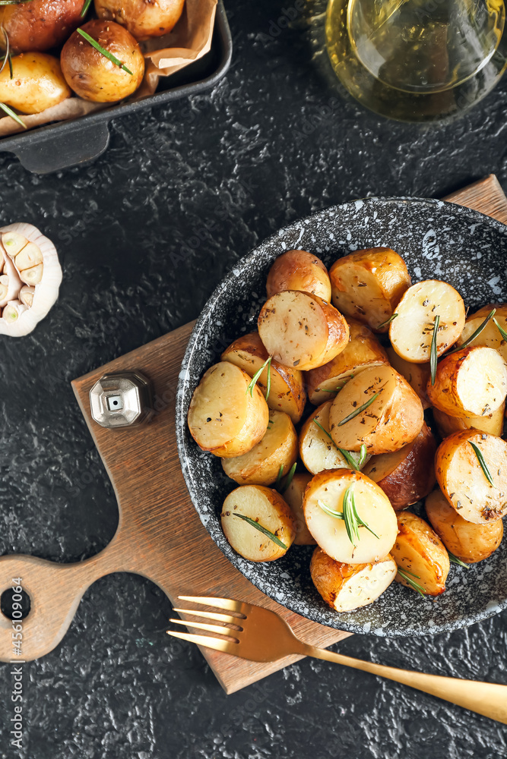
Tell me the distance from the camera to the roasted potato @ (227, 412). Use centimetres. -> about 34.8 cm
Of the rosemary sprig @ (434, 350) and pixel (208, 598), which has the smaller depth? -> the rosemary sprig @ (434, 350)
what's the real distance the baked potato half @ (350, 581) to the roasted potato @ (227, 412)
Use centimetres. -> about 10.0 cm
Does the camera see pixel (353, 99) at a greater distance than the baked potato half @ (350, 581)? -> yes
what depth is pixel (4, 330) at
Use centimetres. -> about 44.4 cm
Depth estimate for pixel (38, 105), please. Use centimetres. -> about 39.2 cm
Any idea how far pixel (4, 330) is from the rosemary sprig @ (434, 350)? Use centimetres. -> about 25.2 cm
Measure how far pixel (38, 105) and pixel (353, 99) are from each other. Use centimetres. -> about 18.1 cm
